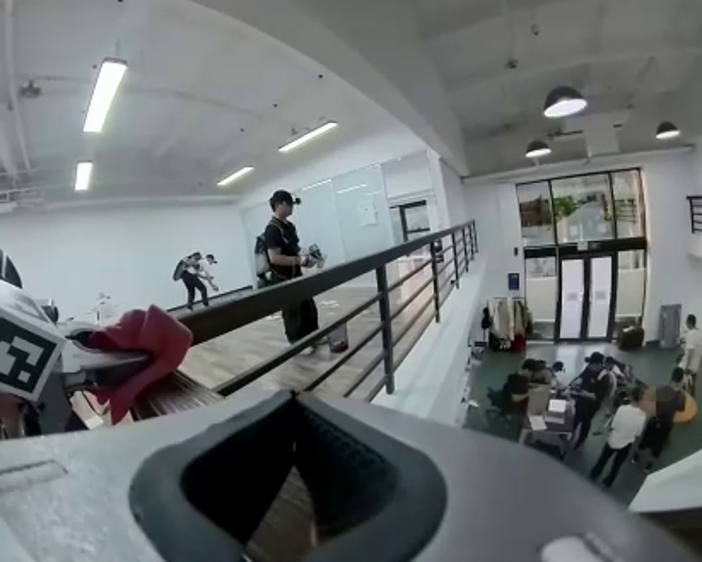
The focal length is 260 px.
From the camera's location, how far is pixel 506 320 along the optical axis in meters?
6.537

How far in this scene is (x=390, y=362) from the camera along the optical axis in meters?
1.530

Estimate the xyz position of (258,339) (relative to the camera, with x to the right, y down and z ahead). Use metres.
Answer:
(-1.208, 0.795, 3.261)

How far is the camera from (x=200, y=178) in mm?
5355

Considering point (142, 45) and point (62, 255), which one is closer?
point (142, 45)

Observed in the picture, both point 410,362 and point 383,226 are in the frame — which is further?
point 383,226

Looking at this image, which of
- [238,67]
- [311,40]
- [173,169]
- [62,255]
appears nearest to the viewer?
[311,40]

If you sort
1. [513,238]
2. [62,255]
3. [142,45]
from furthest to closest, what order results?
[513,238] → [62,255] → [142,45]

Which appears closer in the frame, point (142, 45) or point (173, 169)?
point (142, 45)

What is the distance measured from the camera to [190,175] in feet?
16.808

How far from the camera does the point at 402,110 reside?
199.9 cm

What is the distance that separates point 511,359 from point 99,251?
9.800 m

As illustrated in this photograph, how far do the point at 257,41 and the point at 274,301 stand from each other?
329.1 centimetres

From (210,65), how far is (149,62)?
77.9 cm

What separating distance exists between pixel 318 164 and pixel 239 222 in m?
2.915

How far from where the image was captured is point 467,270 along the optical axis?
15.565 ft

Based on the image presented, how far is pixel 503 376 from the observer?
5.545 m

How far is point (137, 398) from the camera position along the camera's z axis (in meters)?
0.213

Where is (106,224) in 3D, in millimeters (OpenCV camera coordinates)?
(-4993, -1140, 3783)

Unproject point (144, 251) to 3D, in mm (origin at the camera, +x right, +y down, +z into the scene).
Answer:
(-4510, -607, 4514)

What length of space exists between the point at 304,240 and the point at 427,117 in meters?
3.767

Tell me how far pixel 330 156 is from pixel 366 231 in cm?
173.2

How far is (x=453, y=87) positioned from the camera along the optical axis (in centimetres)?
381.7
